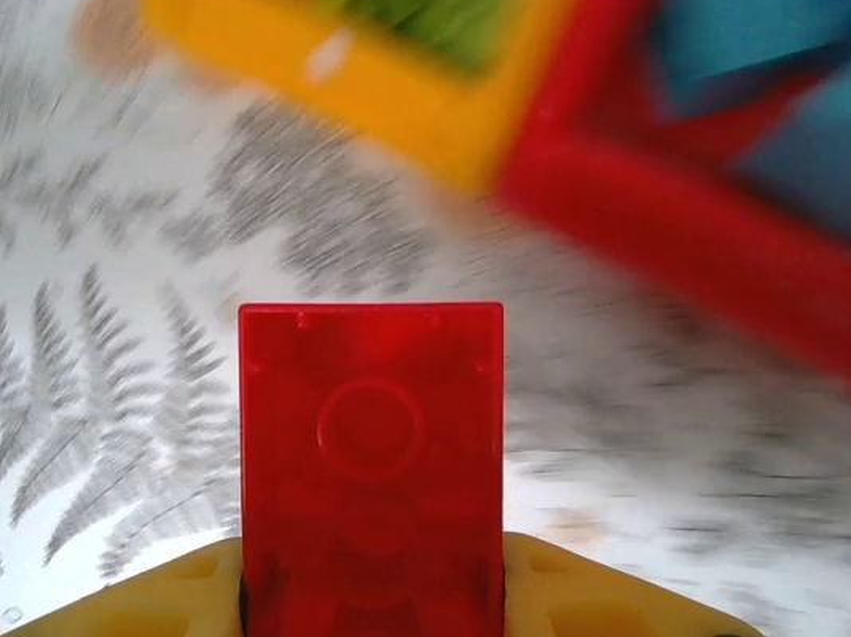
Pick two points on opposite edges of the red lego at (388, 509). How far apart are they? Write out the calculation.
Real size ≈ 3.0 cm
Edges: (244, 509), (501, 509)
Size in the image = 501 - 244 = 257 px
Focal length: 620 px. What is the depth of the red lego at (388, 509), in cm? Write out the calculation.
Depth = focal length × real size / size in the image = 620 × 3.0 / 257 = 7.2 cm
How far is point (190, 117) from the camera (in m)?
0.22
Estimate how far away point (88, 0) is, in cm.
23.2
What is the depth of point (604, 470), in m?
0.18
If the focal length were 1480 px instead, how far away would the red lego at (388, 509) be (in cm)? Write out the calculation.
Depth = focal length × real size / size in the image = 1480 × 3.0 / 257 = 17.3 cm
